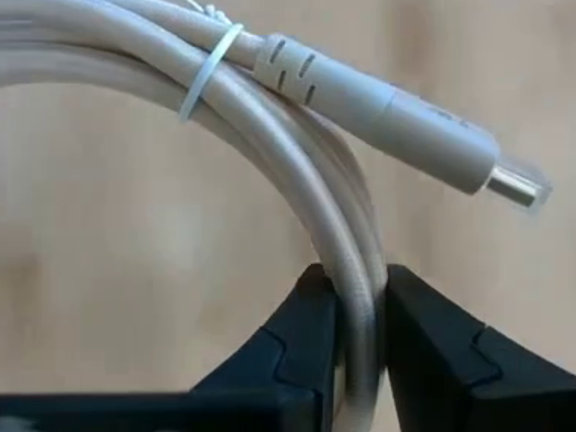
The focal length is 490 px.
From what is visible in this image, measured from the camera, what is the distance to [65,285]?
0.176m

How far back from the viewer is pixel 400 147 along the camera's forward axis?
0.255ft

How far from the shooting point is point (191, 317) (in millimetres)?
177

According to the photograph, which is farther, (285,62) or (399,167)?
(399,167)

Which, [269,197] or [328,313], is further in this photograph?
[269,197]

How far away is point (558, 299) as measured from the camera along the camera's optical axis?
184mm

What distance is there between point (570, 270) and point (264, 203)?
0.121 metres

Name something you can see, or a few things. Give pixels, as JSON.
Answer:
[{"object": "beige USB cable", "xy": [291, 105]}]

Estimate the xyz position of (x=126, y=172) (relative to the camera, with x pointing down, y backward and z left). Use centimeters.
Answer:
(-1.6, -17.9, 5.7)

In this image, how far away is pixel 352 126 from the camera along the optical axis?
3.12 inches

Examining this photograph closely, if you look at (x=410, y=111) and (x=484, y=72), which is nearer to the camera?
(x=410, y=111)

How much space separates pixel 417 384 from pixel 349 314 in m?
0.016

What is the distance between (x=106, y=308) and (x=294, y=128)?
0.122 meters

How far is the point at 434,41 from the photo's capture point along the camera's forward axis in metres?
0.187

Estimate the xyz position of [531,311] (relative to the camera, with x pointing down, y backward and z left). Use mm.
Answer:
(37, -183, -93)

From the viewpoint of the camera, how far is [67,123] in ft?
0.587

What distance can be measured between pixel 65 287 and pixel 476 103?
0.542 feet

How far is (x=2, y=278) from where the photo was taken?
17.5 centimetres
